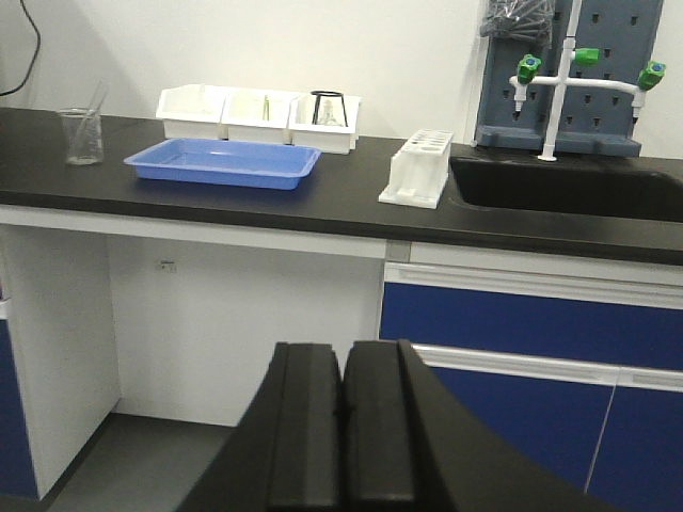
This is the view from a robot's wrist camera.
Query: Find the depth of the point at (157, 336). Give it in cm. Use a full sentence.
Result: The range from the camera to the point at (157, 336) is 134.5 cm.
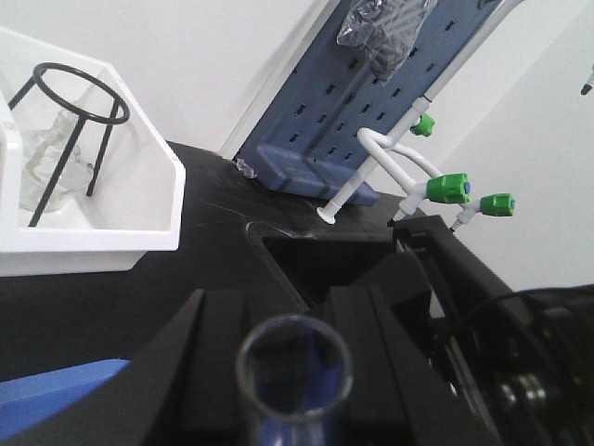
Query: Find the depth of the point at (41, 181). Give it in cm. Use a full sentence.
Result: The range from the camera to the point at (41, 181) is 39.6 cm.
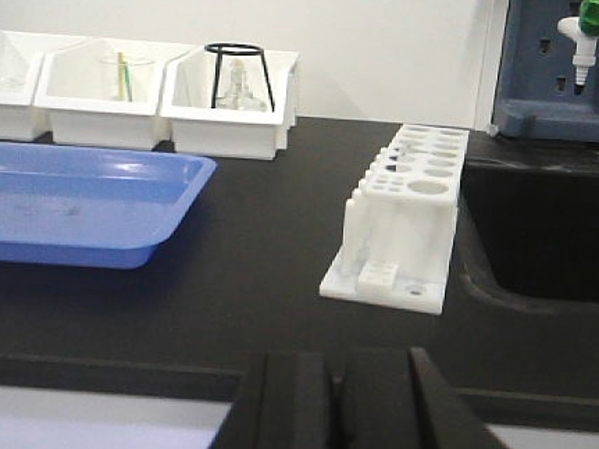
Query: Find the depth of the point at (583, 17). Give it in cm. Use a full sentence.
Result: The range from the camera to the point at (583, 17) is 73.6 cm.
